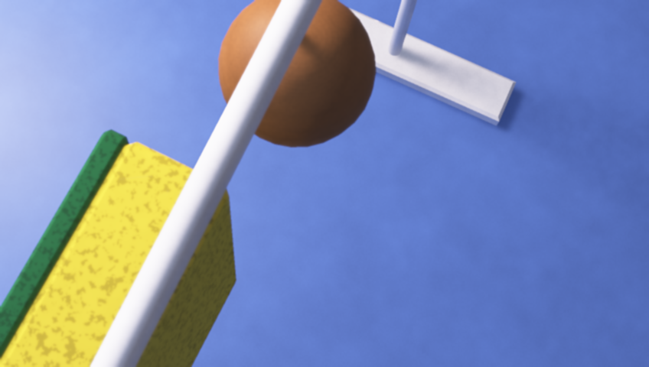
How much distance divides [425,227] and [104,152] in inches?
16.83

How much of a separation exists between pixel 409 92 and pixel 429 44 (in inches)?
1.33

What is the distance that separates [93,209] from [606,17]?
0.54 meters

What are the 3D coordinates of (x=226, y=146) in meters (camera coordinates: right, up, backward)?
(-0.022, 0.008, -0.237)

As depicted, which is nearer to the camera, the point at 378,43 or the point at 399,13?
the point at 399,13

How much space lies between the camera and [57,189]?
65.5 cm

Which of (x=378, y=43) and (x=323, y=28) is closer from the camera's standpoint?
(x=323, y=28)

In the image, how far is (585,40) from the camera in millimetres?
705

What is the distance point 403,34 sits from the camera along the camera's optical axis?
649mm

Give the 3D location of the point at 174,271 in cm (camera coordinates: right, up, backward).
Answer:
(-3.3, -1.9, -23.0)

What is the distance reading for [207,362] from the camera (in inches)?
24.81

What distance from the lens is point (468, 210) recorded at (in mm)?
667

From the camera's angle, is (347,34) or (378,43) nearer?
(347,34)

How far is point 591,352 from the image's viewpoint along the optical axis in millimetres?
646

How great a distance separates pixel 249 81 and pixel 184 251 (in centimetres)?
4.2

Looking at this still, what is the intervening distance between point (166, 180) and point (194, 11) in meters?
0.46

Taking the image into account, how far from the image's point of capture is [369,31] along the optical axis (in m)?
0.68

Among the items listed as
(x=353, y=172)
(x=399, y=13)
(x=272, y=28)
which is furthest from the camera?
(x=353, y=172)

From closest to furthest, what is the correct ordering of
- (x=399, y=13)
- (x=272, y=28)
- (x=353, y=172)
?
(x=272, y=28), (x=399, y=13), (x=353, y=172)

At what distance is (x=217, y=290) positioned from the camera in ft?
1.04

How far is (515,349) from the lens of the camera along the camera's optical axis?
644mm

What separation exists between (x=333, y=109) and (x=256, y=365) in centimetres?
38.3

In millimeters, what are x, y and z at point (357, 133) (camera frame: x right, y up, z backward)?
(21, 32, -677)
